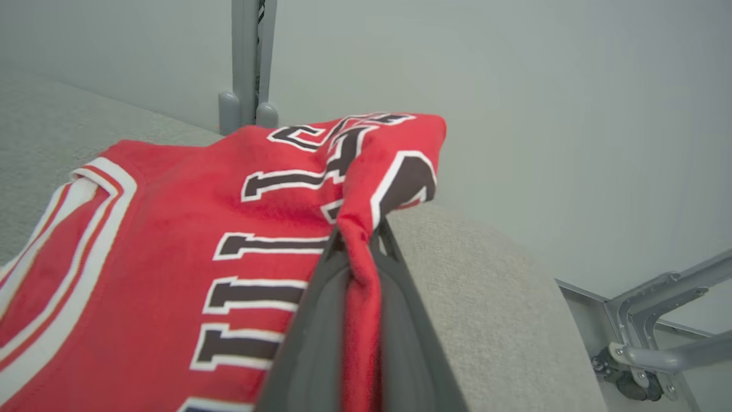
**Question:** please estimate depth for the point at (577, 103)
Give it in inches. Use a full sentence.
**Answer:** In this image, the depth of the point at (577, 103) is roughly 17.3 in.

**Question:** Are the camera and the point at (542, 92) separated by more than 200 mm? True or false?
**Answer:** True.

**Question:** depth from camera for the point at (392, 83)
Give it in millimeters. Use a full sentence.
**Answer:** From where the picture was taken, the point at (392, 83) is about 456 mm away.

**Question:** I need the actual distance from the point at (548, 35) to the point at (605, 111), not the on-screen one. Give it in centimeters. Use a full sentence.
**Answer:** The point at (548, 35) and the point at (605, 111) are 17.1 cm apart.

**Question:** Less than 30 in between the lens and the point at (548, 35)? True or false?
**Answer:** True.

